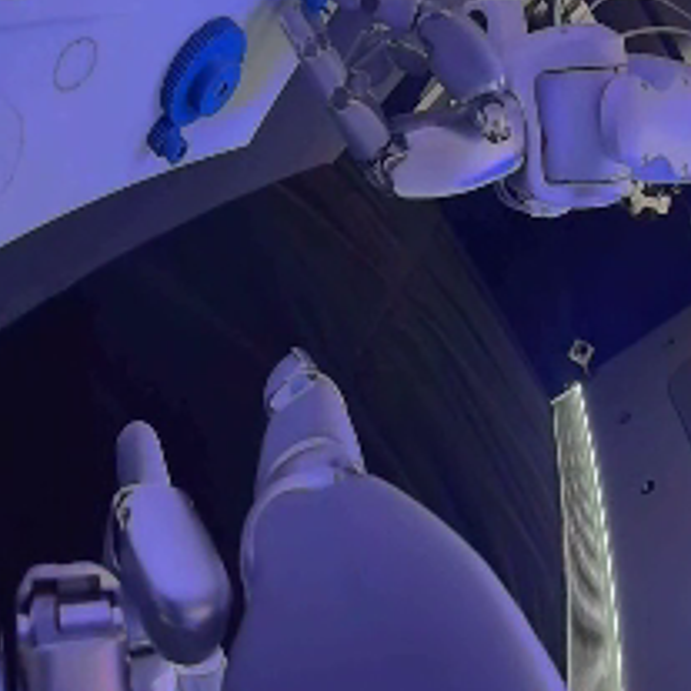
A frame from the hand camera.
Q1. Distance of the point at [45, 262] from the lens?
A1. Approximately 28.0 cm.

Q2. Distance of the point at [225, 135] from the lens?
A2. Approximately 38.3 cm.

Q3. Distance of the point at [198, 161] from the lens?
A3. Approximately 40.1 cm.

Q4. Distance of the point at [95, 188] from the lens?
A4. Approximately 25.4 cm.

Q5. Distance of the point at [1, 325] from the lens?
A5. Approximately 25.3 cm.

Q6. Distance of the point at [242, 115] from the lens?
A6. Approximately 38.1 cm.

